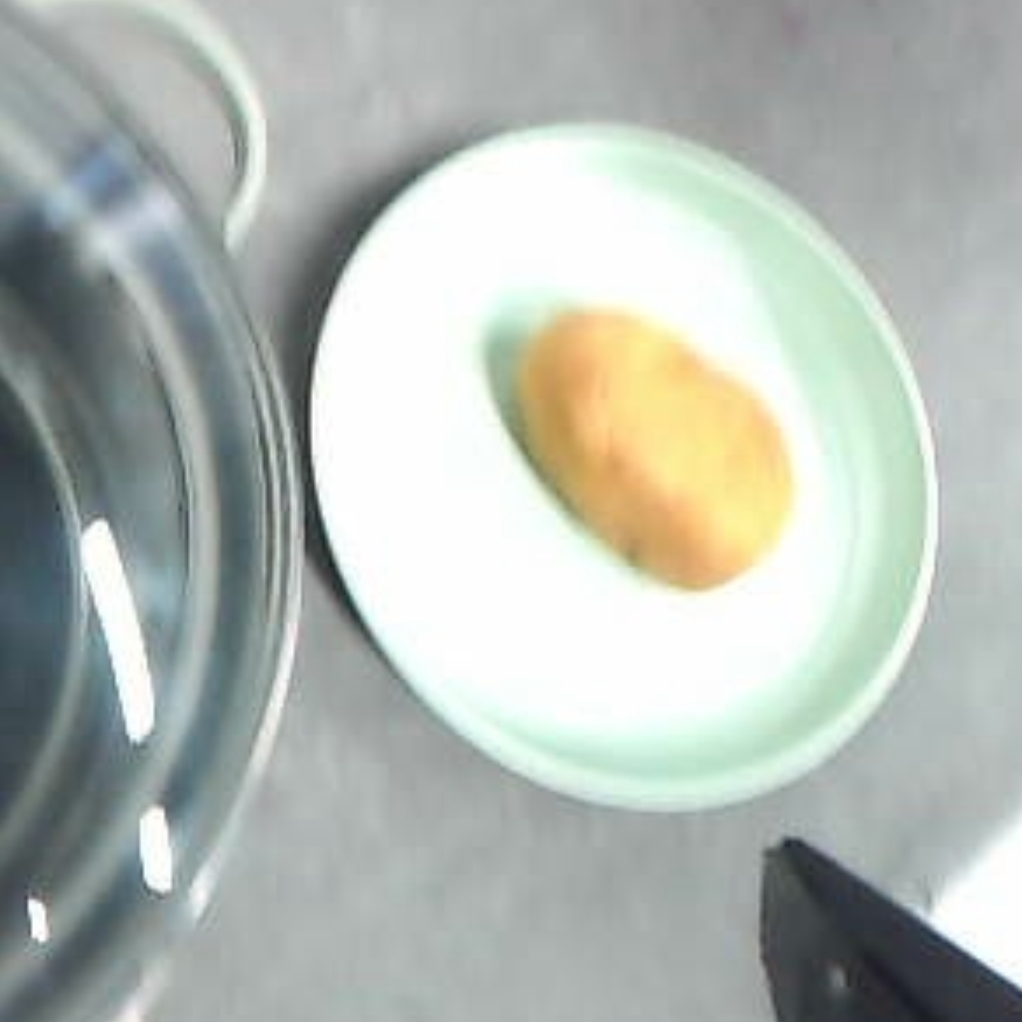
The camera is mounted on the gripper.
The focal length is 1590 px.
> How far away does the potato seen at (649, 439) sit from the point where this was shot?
The depth is 45.0 centimetres.
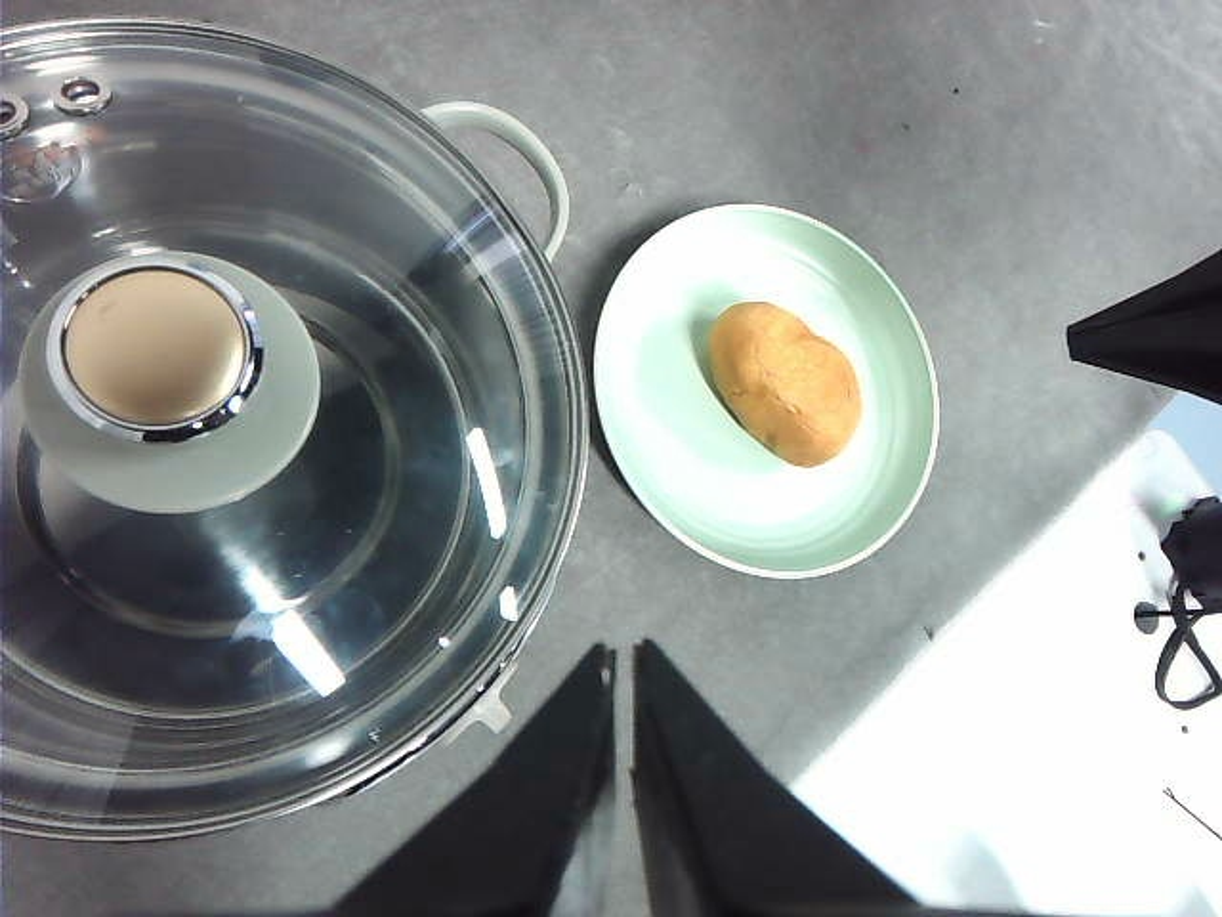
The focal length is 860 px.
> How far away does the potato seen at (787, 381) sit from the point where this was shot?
The depth is 44.4 centimetres.
